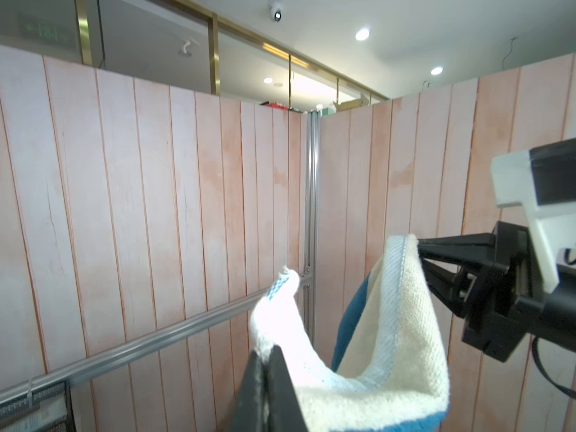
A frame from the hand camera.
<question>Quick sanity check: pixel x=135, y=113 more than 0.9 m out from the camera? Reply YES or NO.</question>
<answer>NO</answer>
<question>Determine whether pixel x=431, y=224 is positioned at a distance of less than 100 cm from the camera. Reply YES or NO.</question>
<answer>YES</answer>
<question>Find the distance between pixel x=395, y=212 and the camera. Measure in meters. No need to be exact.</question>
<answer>0.76 m from the camera.</answer>
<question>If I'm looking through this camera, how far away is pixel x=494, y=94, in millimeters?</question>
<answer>It's 592 mm away.</answer>
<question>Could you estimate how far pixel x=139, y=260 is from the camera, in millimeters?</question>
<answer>The camera is 542 mm from pixel x=139, y=260.</answer>
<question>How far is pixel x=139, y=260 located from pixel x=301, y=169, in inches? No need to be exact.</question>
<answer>roughly 23 in</answer>
